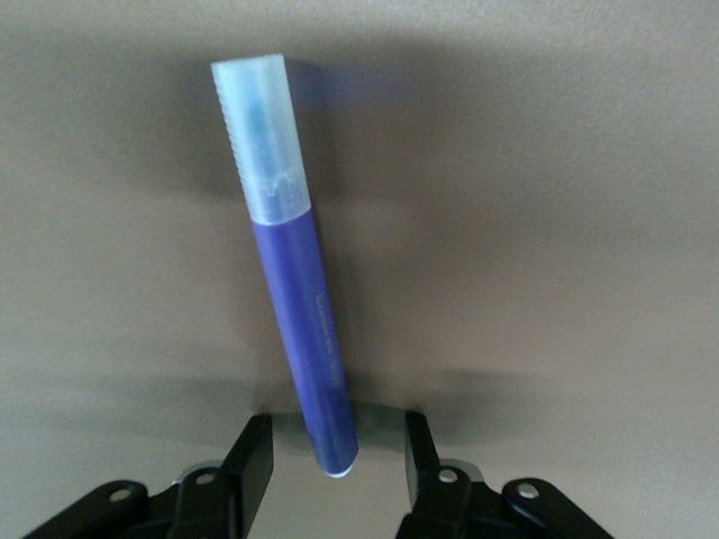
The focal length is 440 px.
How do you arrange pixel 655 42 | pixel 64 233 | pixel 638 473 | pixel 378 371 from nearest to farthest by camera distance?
pixel 655 42 → pixel 64 233 → pixel 378 371 → pixel 638 473

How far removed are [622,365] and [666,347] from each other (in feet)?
0.041

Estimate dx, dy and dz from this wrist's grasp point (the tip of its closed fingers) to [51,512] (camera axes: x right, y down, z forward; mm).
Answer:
(-111, 31, 4)

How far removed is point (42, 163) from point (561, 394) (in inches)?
6.05

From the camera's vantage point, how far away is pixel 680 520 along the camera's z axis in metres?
0.164

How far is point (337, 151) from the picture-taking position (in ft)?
0.325

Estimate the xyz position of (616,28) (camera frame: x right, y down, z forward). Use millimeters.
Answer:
(50, -49, 86)

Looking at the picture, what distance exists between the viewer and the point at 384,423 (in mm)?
141

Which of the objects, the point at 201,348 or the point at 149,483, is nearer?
the point at 201,348

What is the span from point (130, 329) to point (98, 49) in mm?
73

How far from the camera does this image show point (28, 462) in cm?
15.4

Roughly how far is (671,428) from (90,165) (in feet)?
0.606

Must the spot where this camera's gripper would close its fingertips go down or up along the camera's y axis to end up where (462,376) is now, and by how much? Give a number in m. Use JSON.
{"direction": "up", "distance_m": 0.031}

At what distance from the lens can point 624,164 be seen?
0.324 feet

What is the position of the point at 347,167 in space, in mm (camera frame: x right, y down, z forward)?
(-4, -25, 101)

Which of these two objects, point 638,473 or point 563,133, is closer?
point 563,133

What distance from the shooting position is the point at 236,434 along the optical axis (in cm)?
14.5

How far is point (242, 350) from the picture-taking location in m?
0.127

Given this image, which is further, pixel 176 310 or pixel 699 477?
pixel 699 477

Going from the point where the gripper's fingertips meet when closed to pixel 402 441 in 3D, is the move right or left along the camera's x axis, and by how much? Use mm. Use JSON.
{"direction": "right", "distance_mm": 24}

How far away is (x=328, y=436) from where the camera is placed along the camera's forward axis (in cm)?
12.4

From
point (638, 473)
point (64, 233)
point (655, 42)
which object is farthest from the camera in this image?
point (638, 473)

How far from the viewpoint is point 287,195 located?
0.089 metres

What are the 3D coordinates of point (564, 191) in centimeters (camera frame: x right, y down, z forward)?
(4.8, -2.0, 10.2)

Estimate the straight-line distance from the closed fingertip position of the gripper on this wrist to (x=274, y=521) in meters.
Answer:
0.042

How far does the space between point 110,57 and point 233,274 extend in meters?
0.055
